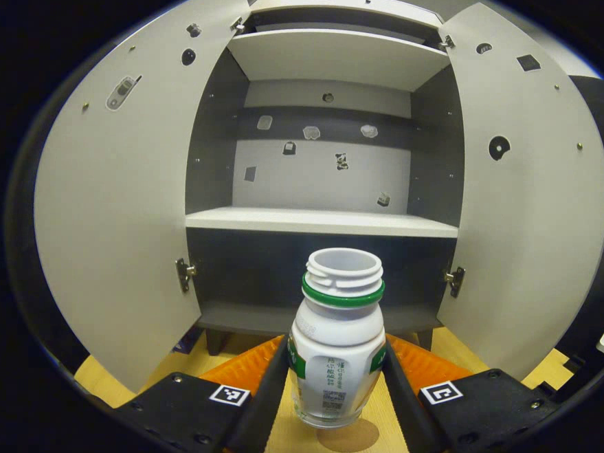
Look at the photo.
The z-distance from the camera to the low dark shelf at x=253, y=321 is 34.3 centimeters.
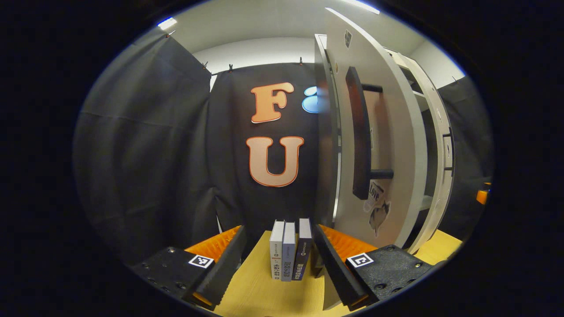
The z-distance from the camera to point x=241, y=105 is 82.2 centimeters.
